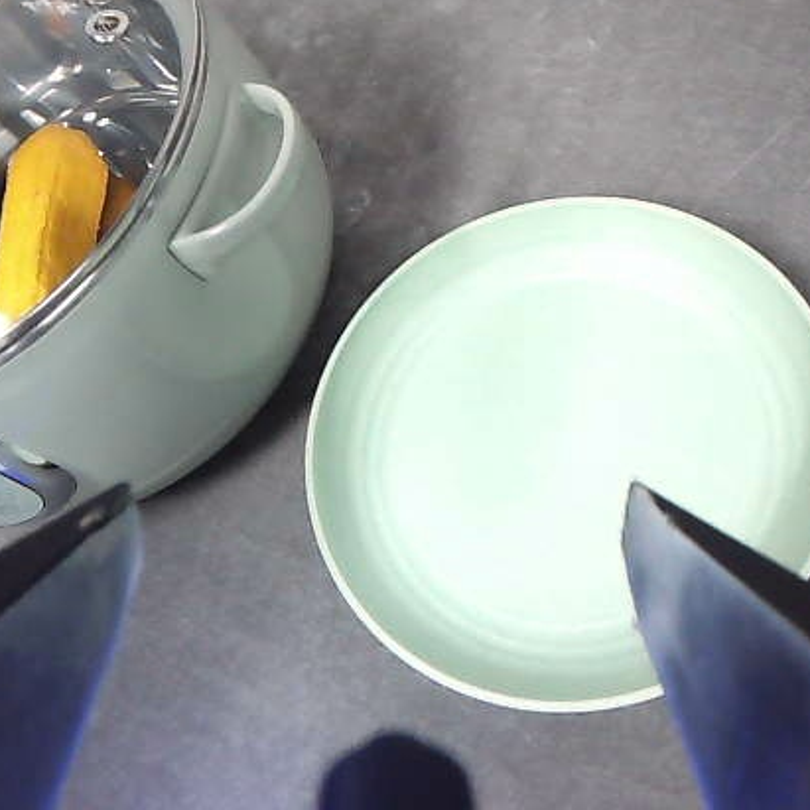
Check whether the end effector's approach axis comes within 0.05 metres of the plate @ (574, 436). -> Nope
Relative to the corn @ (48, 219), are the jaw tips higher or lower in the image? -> Lower
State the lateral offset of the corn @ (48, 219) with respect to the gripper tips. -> Left by 0.145 metres
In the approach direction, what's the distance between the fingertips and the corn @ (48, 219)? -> 0.266 metres
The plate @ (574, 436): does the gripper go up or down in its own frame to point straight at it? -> Down
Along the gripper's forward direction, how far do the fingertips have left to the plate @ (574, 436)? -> 0.198 metres
